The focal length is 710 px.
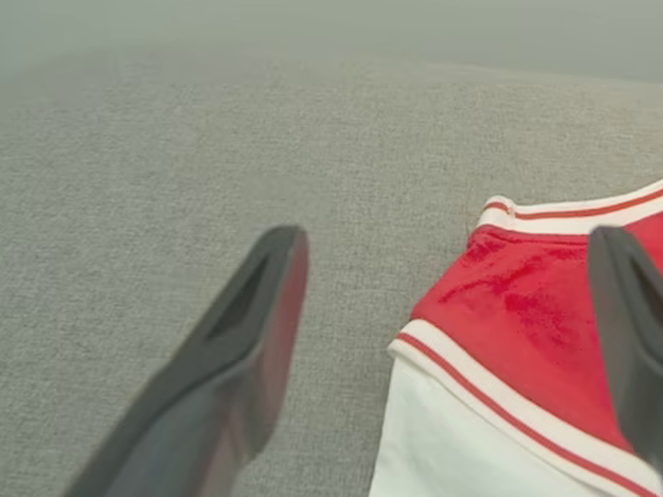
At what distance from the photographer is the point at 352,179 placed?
362mm

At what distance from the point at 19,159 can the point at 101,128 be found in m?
0.047

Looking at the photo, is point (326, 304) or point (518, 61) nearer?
point (326, 304)

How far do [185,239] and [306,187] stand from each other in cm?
6.6

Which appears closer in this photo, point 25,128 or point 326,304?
point 326,304

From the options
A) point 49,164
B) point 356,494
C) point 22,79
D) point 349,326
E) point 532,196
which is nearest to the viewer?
point 356,494

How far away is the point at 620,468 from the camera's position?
8.62 inches

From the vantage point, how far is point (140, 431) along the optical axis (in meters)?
0.072

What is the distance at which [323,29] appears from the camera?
32.32 inches

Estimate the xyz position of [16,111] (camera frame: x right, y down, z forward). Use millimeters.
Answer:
(-192, -85, 453)

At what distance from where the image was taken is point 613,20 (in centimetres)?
75.8

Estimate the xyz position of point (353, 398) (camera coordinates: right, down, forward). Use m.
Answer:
(0.008, 0.053, 0.253)

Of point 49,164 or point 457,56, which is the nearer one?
point 49,164

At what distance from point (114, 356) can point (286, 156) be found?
5.93 inches

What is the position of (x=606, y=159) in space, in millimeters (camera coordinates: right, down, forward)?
(155, -51, 380)

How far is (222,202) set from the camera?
34.7 centimetres

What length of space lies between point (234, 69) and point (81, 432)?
305 millimetres

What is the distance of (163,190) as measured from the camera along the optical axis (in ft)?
1.173

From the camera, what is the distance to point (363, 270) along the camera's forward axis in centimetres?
30.4

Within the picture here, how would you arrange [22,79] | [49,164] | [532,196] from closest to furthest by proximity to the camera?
1. [532,196]
2. [49,164]
3. [22,79]

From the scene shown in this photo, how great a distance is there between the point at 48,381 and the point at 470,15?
659 mm

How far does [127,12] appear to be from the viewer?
849 mm

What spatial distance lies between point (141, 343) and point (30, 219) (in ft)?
0.349
